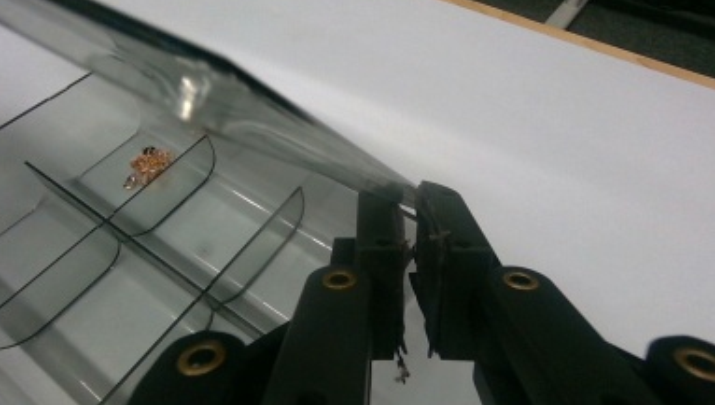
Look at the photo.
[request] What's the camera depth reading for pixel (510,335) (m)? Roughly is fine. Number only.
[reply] 0.06
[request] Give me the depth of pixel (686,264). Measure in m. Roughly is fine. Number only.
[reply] 0.19
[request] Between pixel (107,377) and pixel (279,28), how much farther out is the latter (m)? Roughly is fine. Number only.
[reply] 0.14
